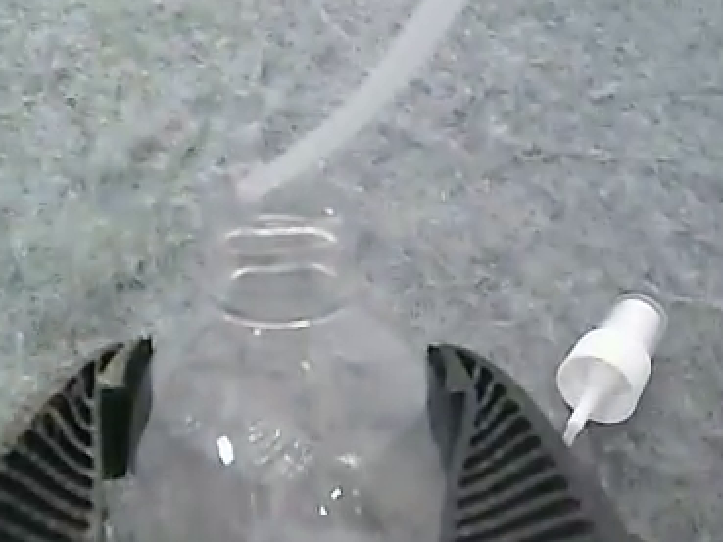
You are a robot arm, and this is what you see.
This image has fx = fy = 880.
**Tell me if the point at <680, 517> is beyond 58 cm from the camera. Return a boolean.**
false

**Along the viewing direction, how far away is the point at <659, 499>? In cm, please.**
26.0 cm from the camera.

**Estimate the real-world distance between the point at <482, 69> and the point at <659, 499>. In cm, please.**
Somewhere around 15.1 cm.

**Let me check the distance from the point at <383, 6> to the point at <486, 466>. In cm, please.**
The distance is about 24.2 cm.

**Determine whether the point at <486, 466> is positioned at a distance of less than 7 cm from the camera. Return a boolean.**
false

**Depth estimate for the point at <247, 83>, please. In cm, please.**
The camera is 29.1 cm from the point at <247, 83>.

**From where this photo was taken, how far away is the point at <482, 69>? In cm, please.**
Approximately 31.1 cm.

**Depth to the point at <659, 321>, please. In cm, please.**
I'd say 27.8 cm.

